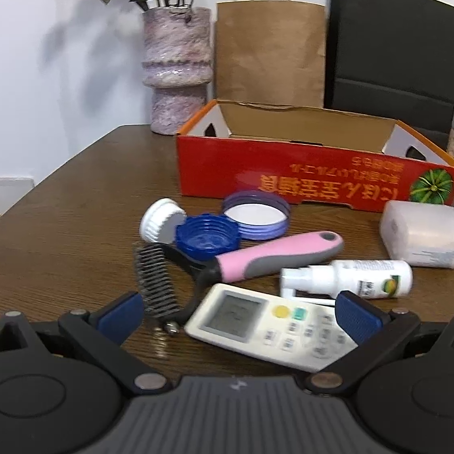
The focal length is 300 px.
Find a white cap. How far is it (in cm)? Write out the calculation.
Position in the image: (161, 218)
Endpoints: (151, 242), (173, 200)
Size in the image = √((173 − 151)² + (242 − 200)²) = 47 px
Actual size ≈ 4.0 cm
Depth = focal length × actual size ÷ size in the image = 300 × 4.0 ÷ 47 = 25.5 cm
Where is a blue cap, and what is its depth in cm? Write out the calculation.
Position in the image: (207, 236)
Endpoints: (175, 243), (239, 228)
Size in the image = √((239 − 175)² + (243 − 228)²) = 66 px
Actual size ≈ 5.3 cm
Depth = focal length × actual size ÷ size in the image = 300 × 5.3 ÷ 66 = 24.1 cm
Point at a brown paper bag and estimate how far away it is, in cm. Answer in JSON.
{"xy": [270, 55], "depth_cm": 49.5}
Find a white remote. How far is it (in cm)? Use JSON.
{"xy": [266, 323], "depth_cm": 17.2}
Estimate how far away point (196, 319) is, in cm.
17.8
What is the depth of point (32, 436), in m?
0.034
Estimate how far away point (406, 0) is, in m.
0.371
